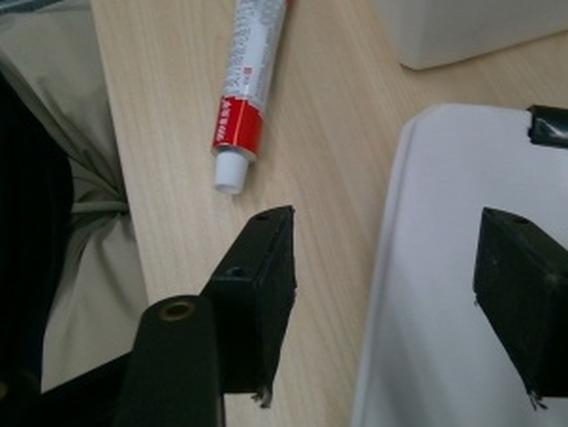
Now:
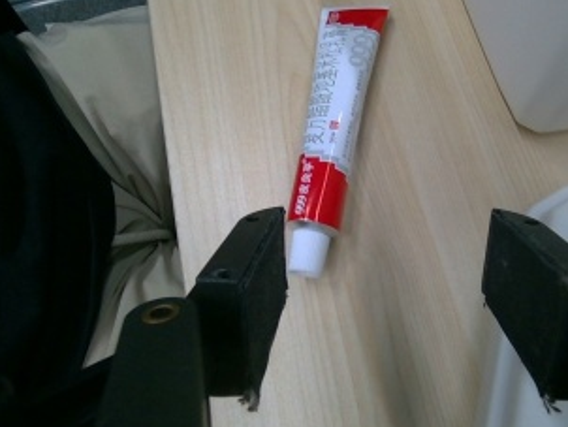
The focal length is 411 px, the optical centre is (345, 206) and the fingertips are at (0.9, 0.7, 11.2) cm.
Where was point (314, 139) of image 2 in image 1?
[231, 83]
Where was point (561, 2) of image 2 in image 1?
out of view
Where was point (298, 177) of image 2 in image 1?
[219, 113]
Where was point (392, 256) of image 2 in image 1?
[302, 175]
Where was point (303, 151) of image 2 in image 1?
[223, 93]
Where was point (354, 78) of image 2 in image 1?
[264, 34]
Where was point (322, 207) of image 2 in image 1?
[239, 134]
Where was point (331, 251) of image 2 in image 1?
[251, 172]
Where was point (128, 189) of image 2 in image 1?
[85, 164]
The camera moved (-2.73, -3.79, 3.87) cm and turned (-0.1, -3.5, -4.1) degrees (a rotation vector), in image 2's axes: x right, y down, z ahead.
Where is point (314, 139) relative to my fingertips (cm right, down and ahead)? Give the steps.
Same point in image 1: (231, 83)
Lens distortion: small
Corrected for the turn = (231, 83) rotated by (0.1, 3.5, 4.1) degrees = (266, 77)
Parallax in y = 77 − 139 = -62 px
Pixels from centre = 77 − 206 = -129 px
Depth = (focal length × move down − pixels from centre × move ahead) / parallax = (411 × (-3.79) − (-129) × 3.87) / (-62) = (-1557.69 − (-499.23)) / (-62) = -1058.46 / (-62) = 17.1 cm
Right of the camera = (x − centre x) × depth / focal length = (314 − 345) × 17.1 / 411 = -1.3 cm
Down from the camera = (y − centre y) × depth / focal length = (139 − 206) × 17.1 / 411 = -2.8 cm
Offset = (right, down, depth) − fingertips = (-1.3, -2.8, 17.1) − (0.9, 0.7, 11.2) = (-2.2, -3.5, 5.9) cm
Is that point where the fingertips would close? no
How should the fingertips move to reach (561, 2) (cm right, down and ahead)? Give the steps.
Same point in image 1: out of view, so can't triangulate
Estimated depth ≈ 12.1 cm
Right of the camera = (x − centre x) × depth / focal length = (561 − 345) × 12.1 / 411 = 6.4 cm
Down from the camera = (y − centre y) × depth / focal length = (2 − 206) × 12.1 / 411 = -6.0 cm
Offset = (right, down, depth) − fingertips = (6.4, -6.0, 12.1) − (0.9, 0.7, 11.2) = (5.5, -6.7, 0.9) cm
Is that point where the fingertips would close? no
